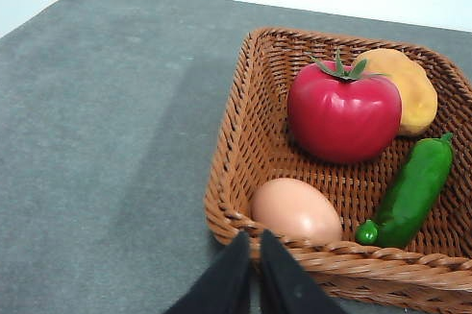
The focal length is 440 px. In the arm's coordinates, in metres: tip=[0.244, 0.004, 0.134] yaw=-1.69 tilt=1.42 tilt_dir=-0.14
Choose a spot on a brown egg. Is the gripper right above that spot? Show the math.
Brown egg: at (296, 211)
Going straight down, the gripper lands: below the picture
Gap right in the picture ≈ 0.029 m
Gap up in the picture ≈ 0.098 m
Picture right, in the arm's axes = (cos(yaw), sin(yaw)) = (cos(-1.69), sin(-1.69)) = (-0.119, -0.993)
Picture up, in the arm's axes = (-sin(yaw), cos(yaw)) = (0.993, -0.119)
Move = gap right * picture right + gap up * picture up = 0.029 * (-0.119, -0.993) + 0.098 * (0.993, -0.119) = (0.094, -0.040) m
Goal = tip + move = (0.244, 0.004) + (0.094, -0.040) = (0.338, -0.036) m
Distance to move = sqrt(0.094^2 + (-0.040)^2) = 0.102 m
Lined up (within 0.02 m)? 0.102 >= 0.02, so no
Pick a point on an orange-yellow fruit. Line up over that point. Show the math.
Orange-yellow fruit: at (411, 85)
Going straight down, the gripper lands: below the picture
Gap right in the picture ≈ 0.132 m
Gap up in the picture ≈ 0.239 m
Picture right, in the arm's axes = (cos(yaw), sin(yaw)) = (cos(-1.69), sin(-1.69)) = (-0.119, -0.993)
Picture up, in the arm's axes = (-sin(yaw), cos(yaw)) = (0.993, -0.119)
Move = gap right * picture right + gap up * picture up = 0.132 * (-0.119, -0.993) + 0.239 * (0.993, -0.119) = (0.222, -0.160) m
Goal = tip + move = (0.244, 0.004) + (0.222, -0.160) = (0.466, -0.156) m
Distance to move = sqrt(0.222^2 + (-0.160)^2) = 0.274 m
Lined up to begin with (within 0.02 m)? 0.274 >= 0.02, so no
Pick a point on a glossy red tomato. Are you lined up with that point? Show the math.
Glossy red tomato: at (344, 110)
Going straight down, the gripper lands: below the picture
Gap right in the picture ≈ 0.065 m
Gap up in the picture ≈ 0.180 m
Picture right, in the arm's axes = (cos(yaw), sin(yaw)) = (cos(-1.69), sin(-1.69)) = (-0.119, -0.993)
Picture up, in the arm's axes = (-sin(yaw), cos(yaw)) = (0.993, -0.119)
Move = gap right * picture right + gap up * picture up = 0.065 * (-0.119, -0.993) + 0.180 * (0.993, -0.119) = (0.171, -0.086) m
Goal = tip + move = (0.244, 0.004) + (0.171, -0.086) = (0.415, -0.082) m
Distance to move = sqrt(0.171^2 + (-0.086)^2) = 0.191 m
Lined up (within 0.02 m)? 0.191 >= 0.02, so no
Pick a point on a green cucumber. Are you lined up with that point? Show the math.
Green cucumber: at (411, 192)
Going straight down, the gripper lands: below the picture
Gap right in the picture ≈ 0.108 m
Gap up in the picture ≈ 0.137 m
Picture right, in the arm's axes = (cos(yaw), sin(yaw)) = (cos(-1.69), sin(-1.69)) = (-0.119, -0.993)
Picture up, in the arm's axes = (-sin(yaw), cos(yaw)) = (0.993, -0.119)
Move = gap right * picture right + gap up * picture up = 0.108 * (-0.119, -0.993) + 0.137 * (0.993, -0.119) = (0.123, -0.124) m
Goal = tip + move = (0.244, 0.004) + (0.123, -0.124) = (0.367, -0.120) m
Distance to move = sqrt(0.123^2 + (-0.124)^2) = 0.175 m
Lined up (within 0.02 m)? 0.175 >= 0.02, so no
